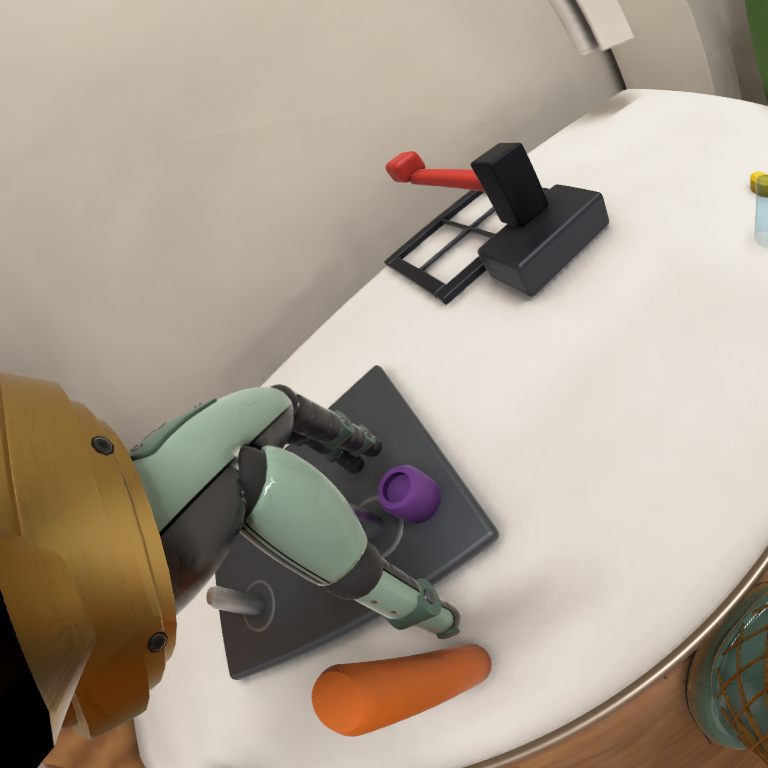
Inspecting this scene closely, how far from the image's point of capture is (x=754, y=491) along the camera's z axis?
0.252 feet

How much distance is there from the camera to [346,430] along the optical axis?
0.484 feet

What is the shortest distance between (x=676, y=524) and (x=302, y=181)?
0.478 metres

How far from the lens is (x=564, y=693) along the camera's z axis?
8.5 cm

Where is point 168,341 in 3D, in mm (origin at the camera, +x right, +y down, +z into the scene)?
(-306, -60, 416)

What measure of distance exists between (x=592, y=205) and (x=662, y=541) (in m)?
0.212

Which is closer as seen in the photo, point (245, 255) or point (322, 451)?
point (322, 451)

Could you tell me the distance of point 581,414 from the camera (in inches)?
6.00

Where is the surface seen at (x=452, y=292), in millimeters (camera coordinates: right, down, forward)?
(54, -72, 258)

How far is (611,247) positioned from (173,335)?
20.08 inches

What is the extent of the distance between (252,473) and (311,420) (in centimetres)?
5.9

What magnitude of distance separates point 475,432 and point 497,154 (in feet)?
0.587

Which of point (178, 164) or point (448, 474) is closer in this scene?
point (448, 474)

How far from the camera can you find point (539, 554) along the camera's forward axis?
5.07 inches

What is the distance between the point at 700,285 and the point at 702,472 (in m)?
0.115

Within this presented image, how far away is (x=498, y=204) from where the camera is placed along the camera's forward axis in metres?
0.210

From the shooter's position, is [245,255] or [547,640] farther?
[245,255]

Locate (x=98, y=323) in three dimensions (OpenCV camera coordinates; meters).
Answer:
(-0.400, -0.085, 0.356)

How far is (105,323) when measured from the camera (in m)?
0.361

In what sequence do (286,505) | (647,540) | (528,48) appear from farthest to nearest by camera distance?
(528,48), (647,540), (286,505)

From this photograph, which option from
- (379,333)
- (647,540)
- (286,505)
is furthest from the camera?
(379,333)

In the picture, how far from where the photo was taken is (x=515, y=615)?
11.8 cm

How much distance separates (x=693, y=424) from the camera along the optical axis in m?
0.111
